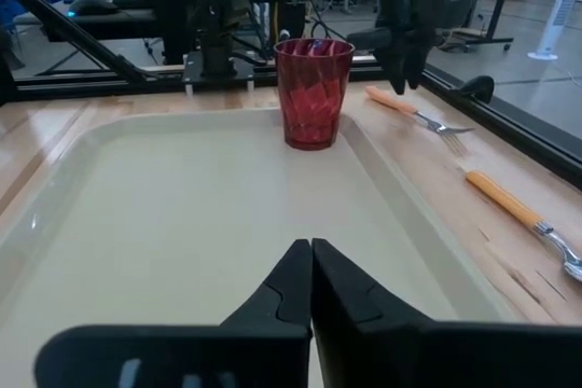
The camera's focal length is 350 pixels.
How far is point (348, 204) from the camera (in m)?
0.352
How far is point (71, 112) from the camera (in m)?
0.540
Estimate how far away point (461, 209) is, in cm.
33.9
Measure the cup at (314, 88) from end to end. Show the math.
True size ≈ 13.1 cm
Edge pixels: (314, 39), (314, 149)
Size in pixels = 149 - 39 = 110 px
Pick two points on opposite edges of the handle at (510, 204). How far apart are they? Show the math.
True size ≈ 8.6 cm
Edge pixels: (469, 173), (537, 224)
Size in pixels = √((537 - 469)² + (224 - 173)²) = 85 px
